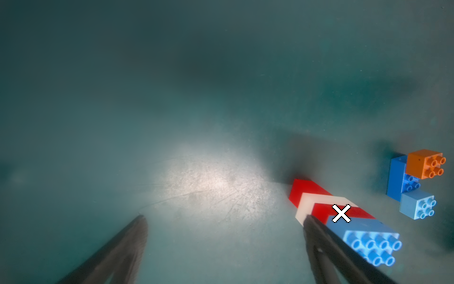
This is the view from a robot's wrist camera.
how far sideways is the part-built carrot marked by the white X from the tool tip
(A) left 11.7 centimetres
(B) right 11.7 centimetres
(B)
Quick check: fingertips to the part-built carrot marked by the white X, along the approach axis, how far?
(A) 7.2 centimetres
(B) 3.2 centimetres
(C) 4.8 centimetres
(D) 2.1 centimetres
(C)
